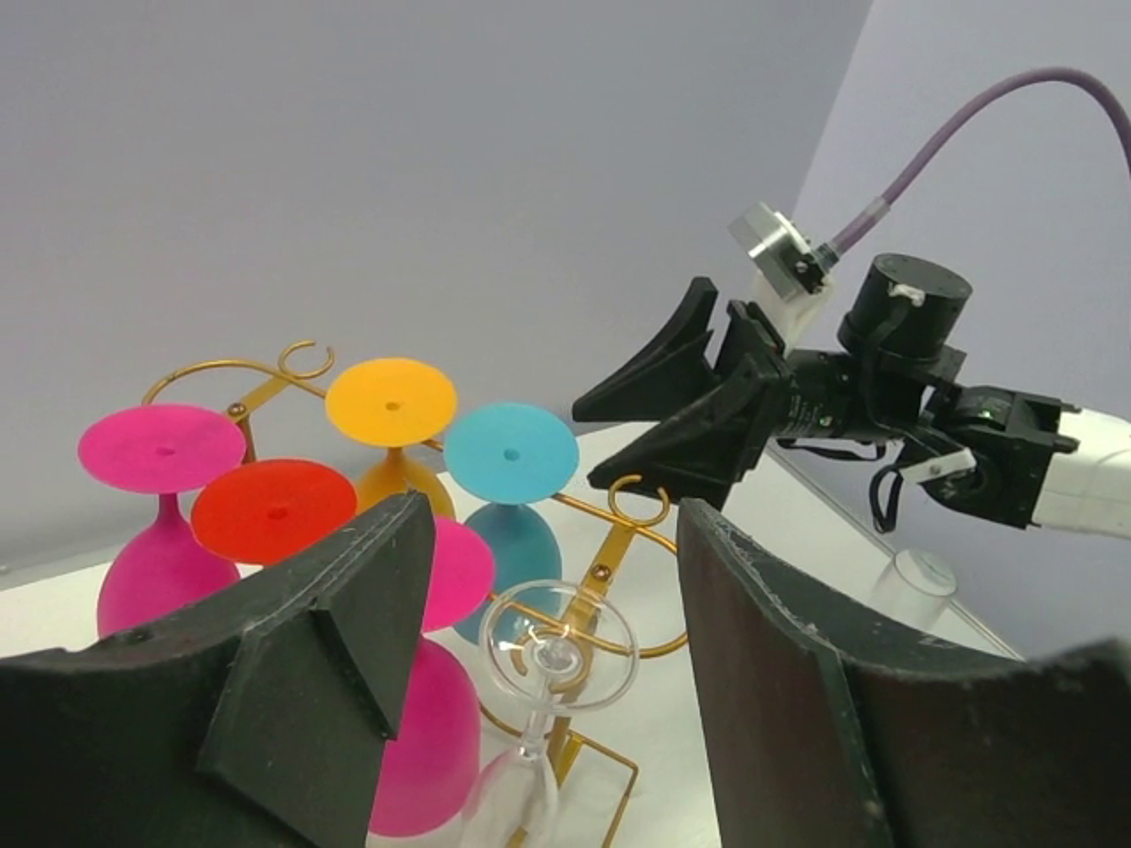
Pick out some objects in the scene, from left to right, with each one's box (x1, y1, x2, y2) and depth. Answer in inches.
- pink wine glass: [78, 405, 246, 638]; 13.9 in
- gold metal glass rack: [141, 341, 687, 848]; 13.6 in
- yellow wine glass: [325, 359, 458, 519]; 15.8 in
- pink wine glass: [369, 516, 495, 837]; 14.0 in
- clear wine glass: [459, 579, 640, 848]; 11.9 in

